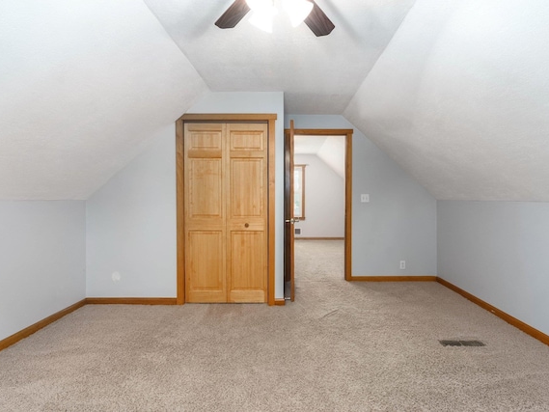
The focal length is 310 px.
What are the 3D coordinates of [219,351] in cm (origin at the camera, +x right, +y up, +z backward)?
(-42, -112, -240)

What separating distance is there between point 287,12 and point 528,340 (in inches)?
122

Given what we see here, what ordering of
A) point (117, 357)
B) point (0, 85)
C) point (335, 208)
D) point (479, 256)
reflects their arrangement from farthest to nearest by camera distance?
point (335, 208) → point (479, 256) → point (117, 357) → point (0, 85)

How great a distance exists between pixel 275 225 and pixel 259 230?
0.20 m

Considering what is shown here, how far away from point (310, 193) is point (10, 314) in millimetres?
7139

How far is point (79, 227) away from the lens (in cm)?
343

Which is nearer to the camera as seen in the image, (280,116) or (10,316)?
(10,316)

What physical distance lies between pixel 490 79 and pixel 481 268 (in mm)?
2251

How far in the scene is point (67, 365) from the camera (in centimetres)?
224

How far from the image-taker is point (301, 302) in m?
3.50

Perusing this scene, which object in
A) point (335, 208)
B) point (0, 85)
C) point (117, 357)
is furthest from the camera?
point (335, 208)

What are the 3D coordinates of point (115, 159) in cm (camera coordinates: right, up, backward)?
(-164, 48, -325)

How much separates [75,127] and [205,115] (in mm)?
1329

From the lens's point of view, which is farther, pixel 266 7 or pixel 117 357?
pixel 117 357

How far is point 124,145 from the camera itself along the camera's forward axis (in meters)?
3.14

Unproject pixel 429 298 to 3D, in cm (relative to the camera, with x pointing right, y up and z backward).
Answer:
(180, -107, -357)

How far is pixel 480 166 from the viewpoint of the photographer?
2.78 meters

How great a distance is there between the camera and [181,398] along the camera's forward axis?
1.85 metres

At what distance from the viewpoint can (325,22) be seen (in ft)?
5.66

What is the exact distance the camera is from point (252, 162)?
3.47 meters

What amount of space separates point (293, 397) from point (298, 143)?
622 cm

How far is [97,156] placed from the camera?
299 centimetres

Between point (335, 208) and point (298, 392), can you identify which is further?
point (335, 208)
